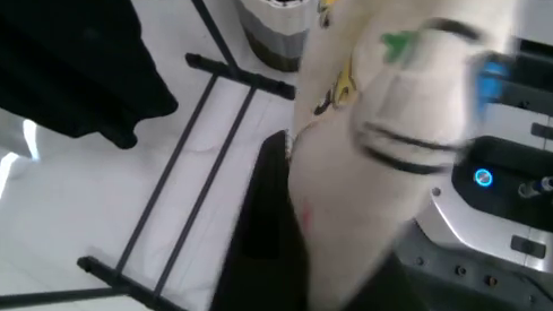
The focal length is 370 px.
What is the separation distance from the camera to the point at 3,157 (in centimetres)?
120.1

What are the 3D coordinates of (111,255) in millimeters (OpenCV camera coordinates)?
(-505, 306, 1111)

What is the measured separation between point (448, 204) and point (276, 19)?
0.584 meters

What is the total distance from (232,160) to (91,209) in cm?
48.8

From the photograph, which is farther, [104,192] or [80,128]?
[104,192]

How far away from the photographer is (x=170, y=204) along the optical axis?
44.49 inches

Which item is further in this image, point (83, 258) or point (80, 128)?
point (83, 258)

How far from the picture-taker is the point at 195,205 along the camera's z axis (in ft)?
3.653

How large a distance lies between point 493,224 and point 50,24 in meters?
0.590

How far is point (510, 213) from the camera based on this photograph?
0.336 m

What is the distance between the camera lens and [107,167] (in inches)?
47.29

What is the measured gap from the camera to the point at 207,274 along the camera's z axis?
1040 millimetres

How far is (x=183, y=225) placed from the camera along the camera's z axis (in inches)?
43.29

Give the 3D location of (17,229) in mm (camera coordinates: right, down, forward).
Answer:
(-848, 241, 1173)

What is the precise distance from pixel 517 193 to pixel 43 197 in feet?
4.312

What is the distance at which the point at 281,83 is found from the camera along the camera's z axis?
116.7cm

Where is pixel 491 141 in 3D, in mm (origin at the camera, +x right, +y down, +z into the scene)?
(199, -13, 343)

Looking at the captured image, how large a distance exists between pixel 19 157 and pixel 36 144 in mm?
71

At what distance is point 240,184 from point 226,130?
189 millimetres

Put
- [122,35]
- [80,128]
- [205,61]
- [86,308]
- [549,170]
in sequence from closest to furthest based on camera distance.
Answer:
[549,170], [122,35], [80,128], [86,308], [205,61]

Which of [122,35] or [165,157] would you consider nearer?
[122,35]

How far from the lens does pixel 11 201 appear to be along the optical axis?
1.201 metres

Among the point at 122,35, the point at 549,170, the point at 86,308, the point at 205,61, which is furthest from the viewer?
the point at 205,61
